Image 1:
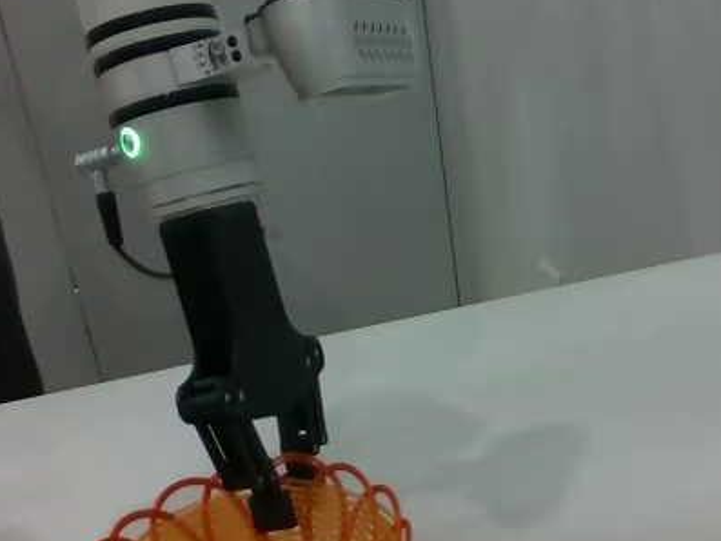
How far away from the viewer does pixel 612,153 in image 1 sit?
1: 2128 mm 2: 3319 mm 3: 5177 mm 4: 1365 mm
4

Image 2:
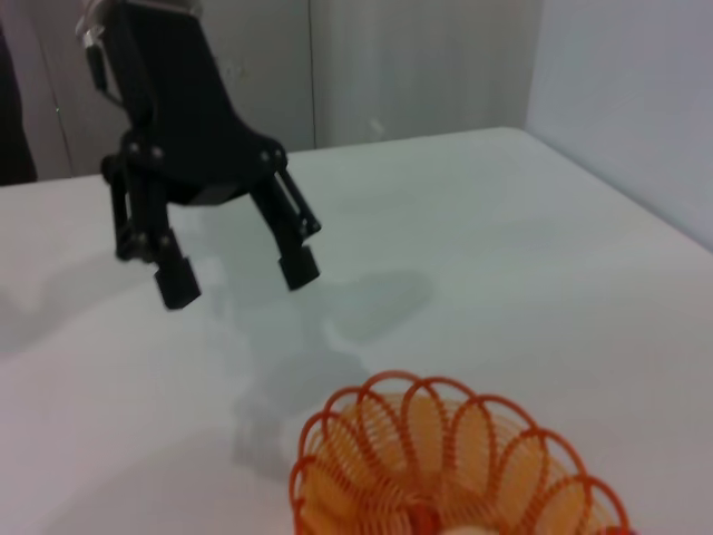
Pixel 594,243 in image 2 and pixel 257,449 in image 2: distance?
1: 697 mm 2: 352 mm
2

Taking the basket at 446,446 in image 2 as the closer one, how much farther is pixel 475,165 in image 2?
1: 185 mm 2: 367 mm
2

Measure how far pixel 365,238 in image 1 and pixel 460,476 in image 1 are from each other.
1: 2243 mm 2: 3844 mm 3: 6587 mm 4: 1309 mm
4

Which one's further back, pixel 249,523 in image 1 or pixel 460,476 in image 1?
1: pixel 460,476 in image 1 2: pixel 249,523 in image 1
1

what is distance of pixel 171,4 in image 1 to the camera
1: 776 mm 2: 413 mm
2

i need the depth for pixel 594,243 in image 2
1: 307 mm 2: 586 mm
2

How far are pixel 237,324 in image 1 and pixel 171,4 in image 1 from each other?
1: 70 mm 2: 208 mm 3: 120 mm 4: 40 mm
3

